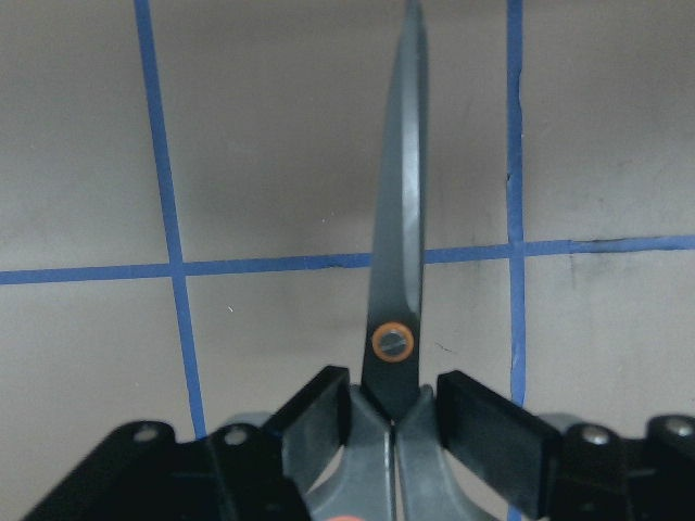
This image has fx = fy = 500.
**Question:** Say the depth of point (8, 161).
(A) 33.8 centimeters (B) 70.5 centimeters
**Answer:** A

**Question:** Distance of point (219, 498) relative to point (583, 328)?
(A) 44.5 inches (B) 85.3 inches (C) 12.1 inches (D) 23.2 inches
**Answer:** C

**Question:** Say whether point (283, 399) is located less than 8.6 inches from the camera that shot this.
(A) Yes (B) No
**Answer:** B

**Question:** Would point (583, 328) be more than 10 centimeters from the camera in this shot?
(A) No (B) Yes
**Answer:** B

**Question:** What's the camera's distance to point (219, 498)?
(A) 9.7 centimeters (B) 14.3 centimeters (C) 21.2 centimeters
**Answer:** A

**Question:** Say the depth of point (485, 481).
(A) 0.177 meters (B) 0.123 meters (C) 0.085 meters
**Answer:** B

